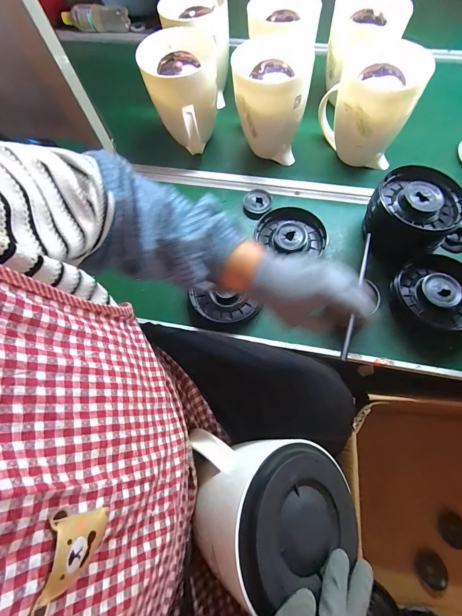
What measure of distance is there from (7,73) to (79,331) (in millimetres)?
618

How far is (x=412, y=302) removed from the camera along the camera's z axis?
1.596ft

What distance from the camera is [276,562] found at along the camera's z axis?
26.5 cm

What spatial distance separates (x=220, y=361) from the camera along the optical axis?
437mm

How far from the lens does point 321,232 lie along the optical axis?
0.558 m

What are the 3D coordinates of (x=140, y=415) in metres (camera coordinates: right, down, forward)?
(-0.073, 0.086, 0.249)

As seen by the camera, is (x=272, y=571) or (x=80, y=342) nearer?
(x=80, y=342)

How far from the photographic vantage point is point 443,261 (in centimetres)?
50.4

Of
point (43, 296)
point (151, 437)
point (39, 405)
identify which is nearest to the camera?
point (39, 405)

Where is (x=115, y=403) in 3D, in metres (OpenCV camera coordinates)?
(-0.086, 0.070, 0.227)

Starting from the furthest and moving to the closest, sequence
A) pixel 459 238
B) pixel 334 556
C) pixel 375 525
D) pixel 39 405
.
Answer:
pixel 375 525 → pixel 459 238 → pixel 334 556 → pixel 39 405

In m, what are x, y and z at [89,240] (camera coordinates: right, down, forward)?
(-0.125, -0.061, 0.258)

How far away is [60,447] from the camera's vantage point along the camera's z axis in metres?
0.187

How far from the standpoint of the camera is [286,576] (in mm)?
265

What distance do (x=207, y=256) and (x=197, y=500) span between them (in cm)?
27.0

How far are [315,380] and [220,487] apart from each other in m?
0.179

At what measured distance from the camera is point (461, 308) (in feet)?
1.561

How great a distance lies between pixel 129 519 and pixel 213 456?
147 millimetres

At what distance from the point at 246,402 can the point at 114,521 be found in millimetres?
235

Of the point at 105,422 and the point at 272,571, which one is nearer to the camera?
the point at 105,422

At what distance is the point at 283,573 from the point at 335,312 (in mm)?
322

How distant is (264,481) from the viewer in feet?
0.943

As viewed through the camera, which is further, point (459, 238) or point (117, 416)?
point (459, 238)
